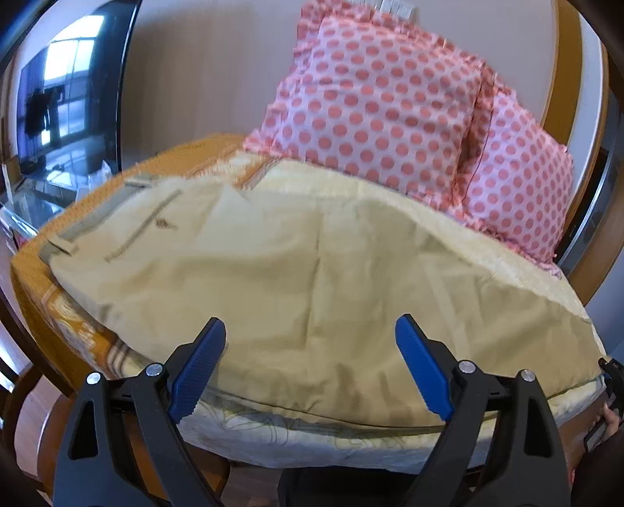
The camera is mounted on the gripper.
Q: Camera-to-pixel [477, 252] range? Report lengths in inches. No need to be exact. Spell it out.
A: Fourteen inches.
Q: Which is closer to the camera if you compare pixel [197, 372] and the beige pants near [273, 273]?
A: Pixel [197, 372].
